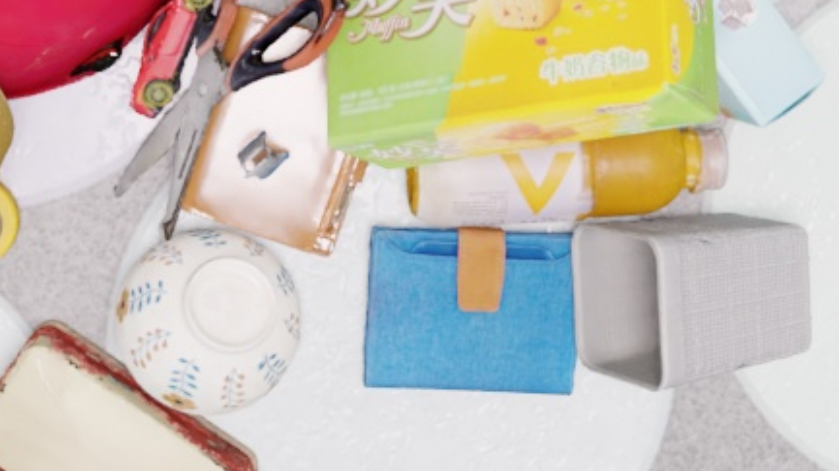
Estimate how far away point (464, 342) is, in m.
1.073
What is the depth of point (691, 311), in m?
1.010
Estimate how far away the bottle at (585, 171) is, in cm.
106.8
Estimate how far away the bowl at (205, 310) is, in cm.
105.7
